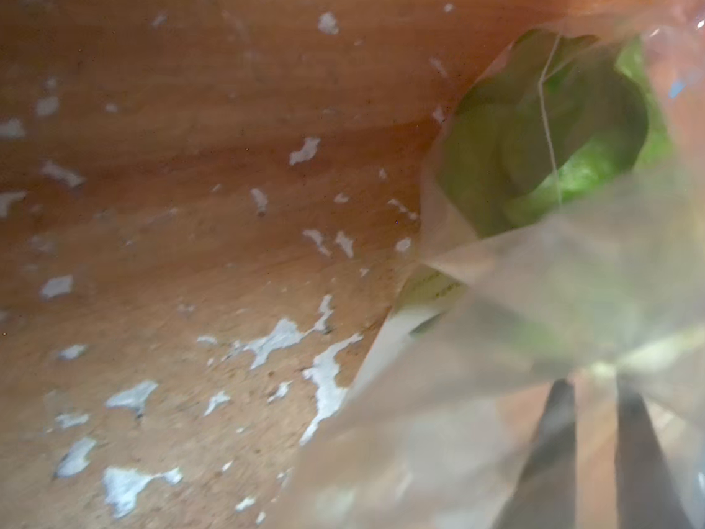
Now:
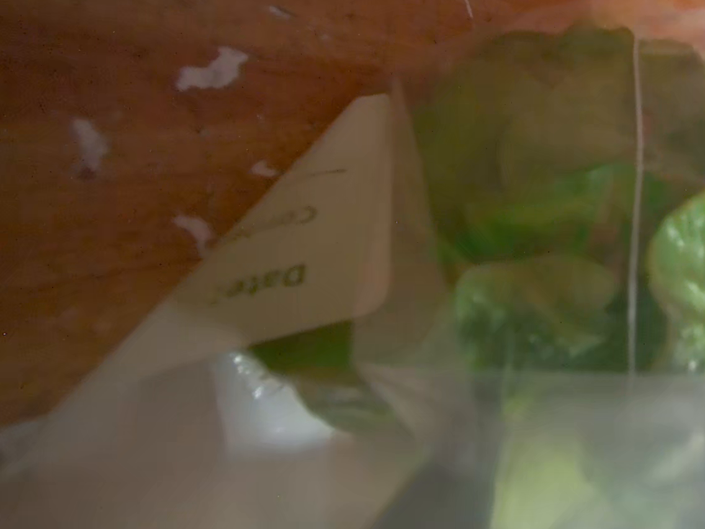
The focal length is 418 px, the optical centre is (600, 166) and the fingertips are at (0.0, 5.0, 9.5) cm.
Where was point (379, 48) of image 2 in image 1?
[390, 114]
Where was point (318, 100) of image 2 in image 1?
[360, 153]
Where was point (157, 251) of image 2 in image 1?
[299, 249]
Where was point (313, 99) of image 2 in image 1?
[357, 153]
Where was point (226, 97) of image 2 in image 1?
[314, 163]
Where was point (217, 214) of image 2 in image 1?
[324, 226]
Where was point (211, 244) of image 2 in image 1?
[324, 243]
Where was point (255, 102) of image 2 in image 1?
[329, 163]
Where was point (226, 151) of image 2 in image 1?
[319, 192]
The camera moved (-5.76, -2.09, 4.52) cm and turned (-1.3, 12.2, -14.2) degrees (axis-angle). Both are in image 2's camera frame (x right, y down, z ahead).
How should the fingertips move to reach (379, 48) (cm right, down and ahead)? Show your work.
In image 1: (390, 114)
Lens distortion: small
With the camera's turn undone = (390, 114) rotated by (1.3, -12.2, 14.2) degrees = (287, 27)
Parallax in x = 287 - 379 = -92 px
Pixels from centre = 287 - 600 = -313 px
Depth = (focal length * move right - pixels from centre * move ahead) / parallax = (418 * (-5.76) - (-313) * 4.52) / (-92) = (-2407.68 - (-1414.76)) / (-92) = -992.92 / (-92) = 10.8 cm
Right of the camera ~ -5.7 cm
Down from the camera ~ -2.9 cm
From the fingertips = (right, down, depth) - fingertips = (-5.7, -2.9, 10.8) - (0.0, 5.0, 9.5) = (-5.7, -7.9, 1.3) cm
Between the fingers? no
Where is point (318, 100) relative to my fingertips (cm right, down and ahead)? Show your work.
In image 1: (360, 153)
Lens distortion: small
With the camera's turn undone = (360, 153) rotated by (1.3, -12.2, 14.2) degrees = (237, 60)
Parallax in x = 237 - 318 = -81 px
Pixels from centre = 237 - 600 = -363 px
Depth = (focal length * move right - pixels from centre * move ahead) / parallax = (418 * (-5.76) - (-363) * 4.52) / (-81) = (-2407.68 - (-1640.76)) / (-81) = -766.92 / (-81) = 9.5 cm
Right of the camera = (x - centre x) * depth / focal length = (318 - 600) * 9.5 / 418 = -6.4 cm
Down from the camera = (y - centre y) * depth / focal length = (100 - 166) * 9.5 / 418 = -1.5 cm
From the fingertips = (right, down, depth) - fingertips = (-6.4, -1.5, 9.5) - (0.0, 5.0, 9.5) = (-6.4, -6.5, 0.0) cm
Between the fingers? no
